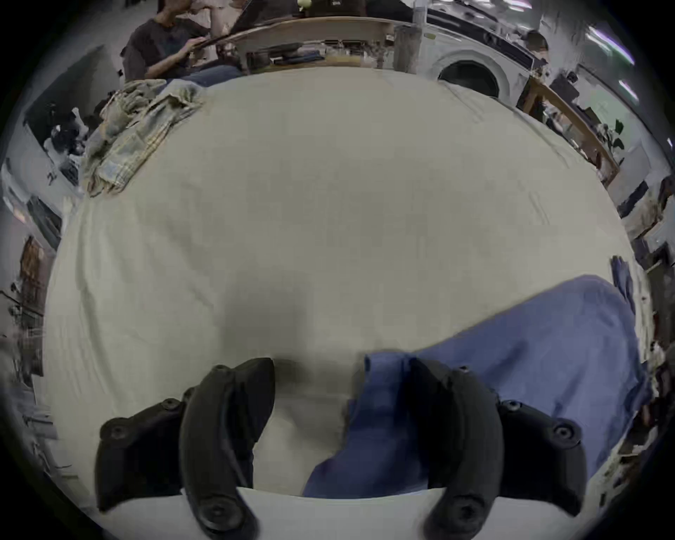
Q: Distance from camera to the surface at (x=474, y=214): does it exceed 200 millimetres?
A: no
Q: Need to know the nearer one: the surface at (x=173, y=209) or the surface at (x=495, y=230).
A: the surface at (x=495, y=230)
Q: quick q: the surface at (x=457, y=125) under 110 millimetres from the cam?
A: no
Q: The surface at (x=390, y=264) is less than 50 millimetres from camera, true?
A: no
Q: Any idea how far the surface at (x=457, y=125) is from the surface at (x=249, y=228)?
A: ~236 millimetres
